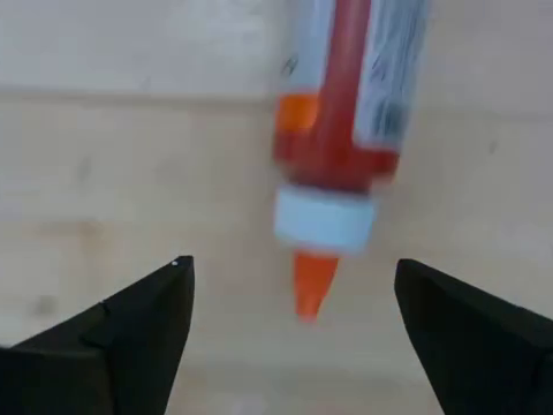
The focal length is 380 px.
[INFO] lateral gap from the gripper to the white cap: 4 mm right.
[INFO] the white cap distance from lens: 86 mm.
[INFO] the white cap vert. offset from the gripper axis, wrist cam: 23 mm up.
